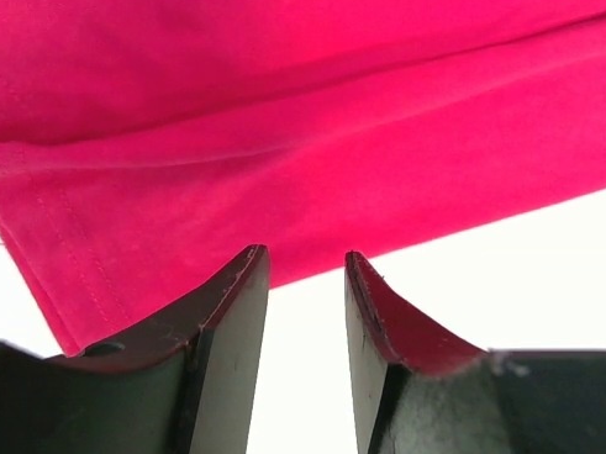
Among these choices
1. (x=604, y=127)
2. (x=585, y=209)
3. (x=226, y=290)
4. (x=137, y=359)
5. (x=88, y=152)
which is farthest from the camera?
(x=585, y=209)

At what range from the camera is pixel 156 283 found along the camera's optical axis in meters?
0.198

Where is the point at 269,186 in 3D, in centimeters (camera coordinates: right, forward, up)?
(-1.3, 19.4, 1.6)

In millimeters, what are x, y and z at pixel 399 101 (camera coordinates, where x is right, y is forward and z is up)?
(37, 184, 48)

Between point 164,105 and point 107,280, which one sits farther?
point 107,280

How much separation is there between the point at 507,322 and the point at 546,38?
0.163m

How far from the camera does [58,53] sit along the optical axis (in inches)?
6.09

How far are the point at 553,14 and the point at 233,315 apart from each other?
0.562ft

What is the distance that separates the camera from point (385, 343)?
7.9cm

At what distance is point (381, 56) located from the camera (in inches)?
7.01

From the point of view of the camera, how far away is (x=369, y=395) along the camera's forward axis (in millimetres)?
75

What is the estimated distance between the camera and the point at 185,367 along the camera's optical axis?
0.232 ft

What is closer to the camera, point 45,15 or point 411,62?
point 45,15

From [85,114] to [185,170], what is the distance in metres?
0.039

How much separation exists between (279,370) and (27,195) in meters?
0.145

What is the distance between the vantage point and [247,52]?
16.6cm

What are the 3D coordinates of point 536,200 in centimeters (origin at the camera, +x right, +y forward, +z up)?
(11.3, 22.9, 1.3)

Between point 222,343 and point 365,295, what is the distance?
0.104 ft

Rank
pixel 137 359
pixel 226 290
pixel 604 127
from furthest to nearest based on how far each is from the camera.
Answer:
pixel 604 127
pixel 226 290
pixel 137 359

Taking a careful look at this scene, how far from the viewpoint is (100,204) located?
0.599 ft

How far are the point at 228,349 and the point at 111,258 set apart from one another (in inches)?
4.39

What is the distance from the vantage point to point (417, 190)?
20.9cm

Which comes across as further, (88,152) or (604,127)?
(604,127)
